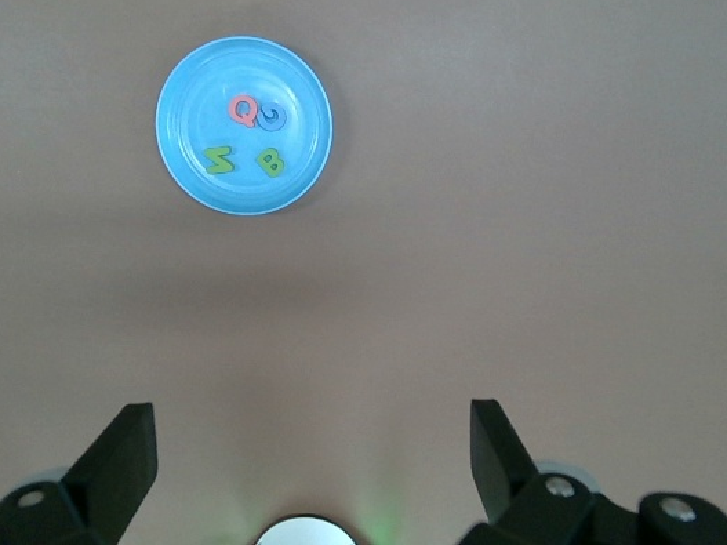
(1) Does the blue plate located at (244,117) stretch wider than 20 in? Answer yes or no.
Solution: No
